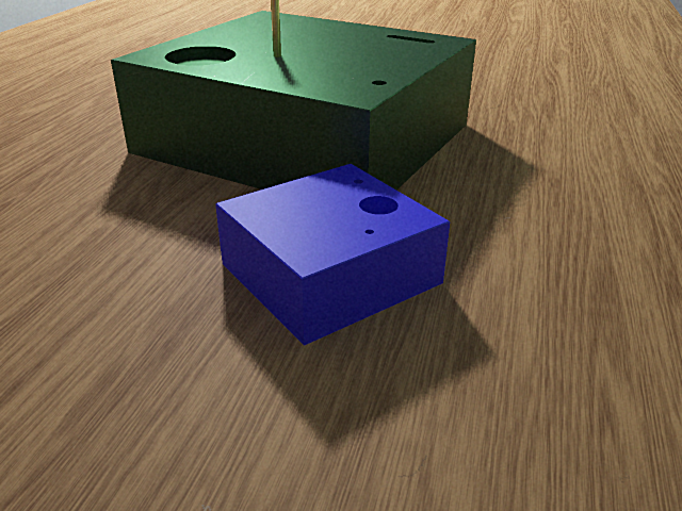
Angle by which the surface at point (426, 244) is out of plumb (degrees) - 0°
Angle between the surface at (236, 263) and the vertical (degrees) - 0°
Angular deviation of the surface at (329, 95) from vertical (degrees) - 90°
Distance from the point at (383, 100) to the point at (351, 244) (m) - 0.104 m
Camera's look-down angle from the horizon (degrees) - 33°
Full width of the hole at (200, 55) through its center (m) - 0.045 m
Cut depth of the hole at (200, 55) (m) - 0.007 m
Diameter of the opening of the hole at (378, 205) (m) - 0.019 m
